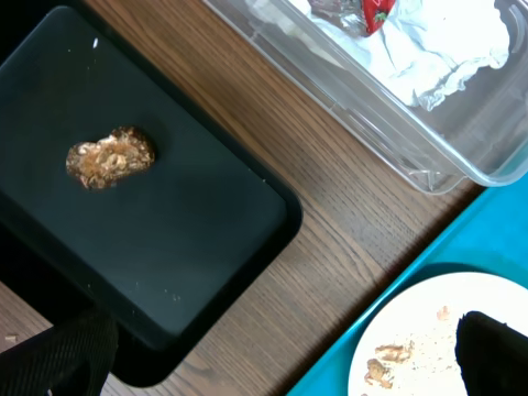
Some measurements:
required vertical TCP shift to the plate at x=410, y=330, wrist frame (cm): 16 down
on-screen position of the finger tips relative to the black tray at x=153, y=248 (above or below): below
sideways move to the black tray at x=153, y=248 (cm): 11 left
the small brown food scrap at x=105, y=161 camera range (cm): 27
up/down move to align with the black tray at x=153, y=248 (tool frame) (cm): 9 down
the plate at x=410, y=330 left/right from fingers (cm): 10 right
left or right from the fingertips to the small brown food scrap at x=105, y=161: left
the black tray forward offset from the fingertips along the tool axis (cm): 18
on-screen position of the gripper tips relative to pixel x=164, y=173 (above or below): below
